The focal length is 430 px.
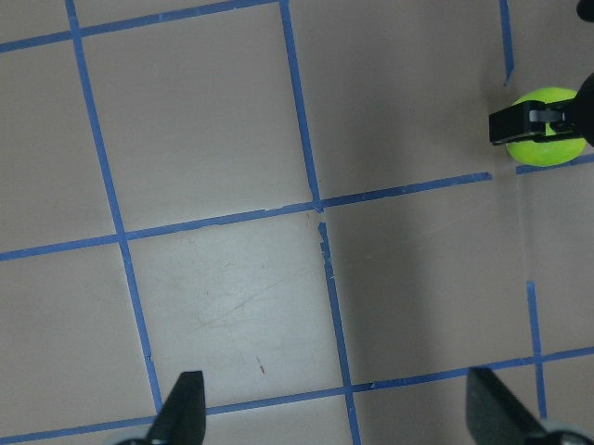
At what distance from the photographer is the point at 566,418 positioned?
545 millimetres

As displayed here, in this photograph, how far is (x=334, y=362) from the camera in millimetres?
538

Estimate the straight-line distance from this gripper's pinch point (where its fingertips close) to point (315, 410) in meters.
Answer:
0.43

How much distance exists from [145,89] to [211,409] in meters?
0.40

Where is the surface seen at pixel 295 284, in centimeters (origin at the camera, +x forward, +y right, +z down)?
(52.5, -0.5, 7.3)

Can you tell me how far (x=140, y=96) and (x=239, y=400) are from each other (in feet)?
1.28

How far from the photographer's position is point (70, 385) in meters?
0.55

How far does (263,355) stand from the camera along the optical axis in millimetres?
538

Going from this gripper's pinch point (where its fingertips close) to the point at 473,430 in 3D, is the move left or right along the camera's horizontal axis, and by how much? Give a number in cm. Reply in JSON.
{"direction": "right", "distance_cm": 4.4}

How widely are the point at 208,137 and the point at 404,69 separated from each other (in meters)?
0.24

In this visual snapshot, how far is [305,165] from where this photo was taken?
0.51 meters

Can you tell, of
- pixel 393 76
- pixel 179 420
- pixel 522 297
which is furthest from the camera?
pixel 522 297

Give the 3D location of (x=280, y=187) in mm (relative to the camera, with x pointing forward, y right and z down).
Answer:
(509, -22, -43)

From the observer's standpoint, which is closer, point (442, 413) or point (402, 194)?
point (402, 194)

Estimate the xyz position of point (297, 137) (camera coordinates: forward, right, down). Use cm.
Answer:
(50.1, -0.2, -10.1)

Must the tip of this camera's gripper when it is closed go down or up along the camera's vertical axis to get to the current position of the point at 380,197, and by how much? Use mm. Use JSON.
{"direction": "up", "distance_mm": 89}

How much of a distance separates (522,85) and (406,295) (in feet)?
0.91

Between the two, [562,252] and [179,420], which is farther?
[562,252]

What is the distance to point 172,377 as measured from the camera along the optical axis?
0.54 metres

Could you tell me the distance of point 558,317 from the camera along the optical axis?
527 millimetres

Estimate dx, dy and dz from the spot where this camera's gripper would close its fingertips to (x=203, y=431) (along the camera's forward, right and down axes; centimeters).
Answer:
(-1.5, -4.5, 1.3)

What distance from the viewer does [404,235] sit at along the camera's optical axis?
0.52 metres

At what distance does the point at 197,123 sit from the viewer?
0.50 m

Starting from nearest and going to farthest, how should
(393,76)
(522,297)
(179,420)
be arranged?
(179,420) < (393,76) < (522,297)

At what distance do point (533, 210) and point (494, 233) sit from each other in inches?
2.04

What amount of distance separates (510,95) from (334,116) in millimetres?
203

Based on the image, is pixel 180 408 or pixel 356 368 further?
pixel 356 368
